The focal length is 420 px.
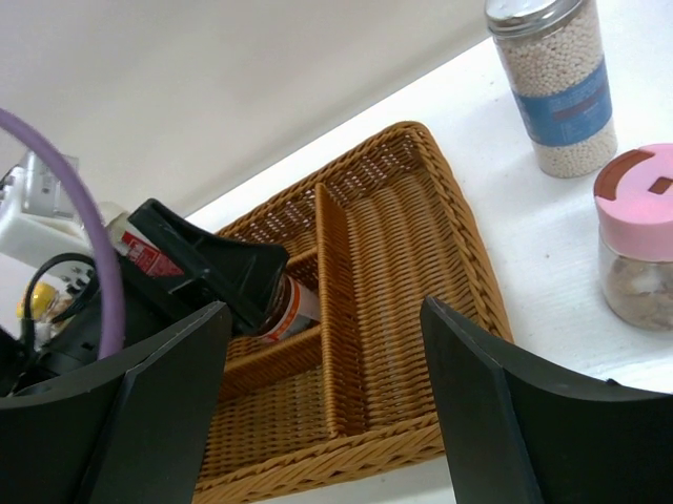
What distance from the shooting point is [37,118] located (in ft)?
2.02

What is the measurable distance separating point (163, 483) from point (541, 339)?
0.26 m

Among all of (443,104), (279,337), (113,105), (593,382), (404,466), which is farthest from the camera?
(113,105)

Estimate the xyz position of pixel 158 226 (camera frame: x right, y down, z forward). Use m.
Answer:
(-0.103, -0.017, 0.235)

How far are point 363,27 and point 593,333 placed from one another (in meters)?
0.45

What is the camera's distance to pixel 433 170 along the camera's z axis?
343 mm

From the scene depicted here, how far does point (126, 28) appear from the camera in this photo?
0.52m

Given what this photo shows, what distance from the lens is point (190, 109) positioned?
2.006ft

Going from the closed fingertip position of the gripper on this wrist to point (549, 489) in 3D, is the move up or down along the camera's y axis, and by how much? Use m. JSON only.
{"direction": "down", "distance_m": 0.017}

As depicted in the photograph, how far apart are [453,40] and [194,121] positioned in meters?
0.39

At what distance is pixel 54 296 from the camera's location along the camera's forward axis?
0.34m

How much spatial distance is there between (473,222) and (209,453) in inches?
12.59

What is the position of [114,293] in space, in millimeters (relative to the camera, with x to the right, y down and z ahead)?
(-115, 19, 211)

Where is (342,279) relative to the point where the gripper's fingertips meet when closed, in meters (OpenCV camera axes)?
(0.009, 0.003, 0.230)

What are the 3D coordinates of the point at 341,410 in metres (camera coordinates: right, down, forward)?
(0.002, 0.107, 0.287)

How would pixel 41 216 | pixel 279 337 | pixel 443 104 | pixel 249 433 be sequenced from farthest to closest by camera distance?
pixel 443 104
pixel 249 433
pixel 279 337
pixel 41 216

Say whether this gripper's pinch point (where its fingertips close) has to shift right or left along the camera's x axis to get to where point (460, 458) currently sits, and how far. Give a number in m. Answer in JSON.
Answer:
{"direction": "right", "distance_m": 0.036}

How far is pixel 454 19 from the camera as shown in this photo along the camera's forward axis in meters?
0.52

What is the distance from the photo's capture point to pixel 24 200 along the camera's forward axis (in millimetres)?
221

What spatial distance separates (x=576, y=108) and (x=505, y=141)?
4.54 inches

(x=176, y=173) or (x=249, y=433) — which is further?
(x=176, y=173)

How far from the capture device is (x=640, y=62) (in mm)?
354

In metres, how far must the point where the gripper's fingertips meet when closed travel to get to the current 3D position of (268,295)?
0.14

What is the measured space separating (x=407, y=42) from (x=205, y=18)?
0.849 feet

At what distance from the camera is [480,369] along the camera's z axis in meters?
0.09

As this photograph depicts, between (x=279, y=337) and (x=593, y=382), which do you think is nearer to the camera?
(x=593, y=382)

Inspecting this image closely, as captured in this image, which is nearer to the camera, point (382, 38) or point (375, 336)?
point (375, 336)
